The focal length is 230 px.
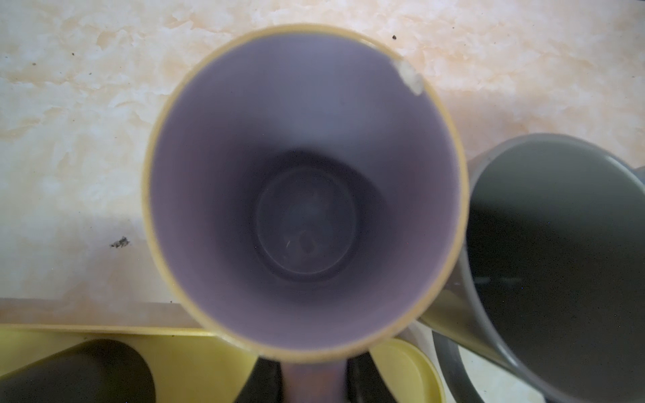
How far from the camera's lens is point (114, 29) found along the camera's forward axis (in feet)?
0.705

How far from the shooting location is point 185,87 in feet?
0.207

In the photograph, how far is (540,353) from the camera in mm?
90

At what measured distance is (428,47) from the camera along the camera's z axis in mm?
232

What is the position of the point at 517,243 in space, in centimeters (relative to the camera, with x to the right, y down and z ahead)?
(11.7, 2.8, 12.8)

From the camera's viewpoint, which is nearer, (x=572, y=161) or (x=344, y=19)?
(x=572, y=161)

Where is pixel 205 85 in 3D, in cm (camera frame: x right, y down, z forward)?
(-3.1, -2.9, 6.6)

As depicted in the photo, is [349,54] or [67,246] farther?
[67,246]

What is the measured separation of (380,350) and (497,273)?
9.1 cm

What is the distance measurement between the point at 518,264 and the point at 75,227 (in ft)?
0.987

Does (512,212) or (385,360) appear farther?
(385,360)

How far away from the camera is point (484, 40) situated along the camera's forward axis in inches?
9.40

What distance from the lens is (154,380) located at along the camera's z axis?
0.148 meters

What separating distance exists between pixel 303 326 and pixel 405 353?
0.132 metres

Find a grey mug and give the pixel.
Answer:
(558,262)

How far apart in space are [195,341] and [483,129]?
0.289 m

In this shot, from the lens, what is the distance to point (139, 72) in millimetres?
205

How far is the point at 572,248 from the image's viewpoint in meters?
0.102
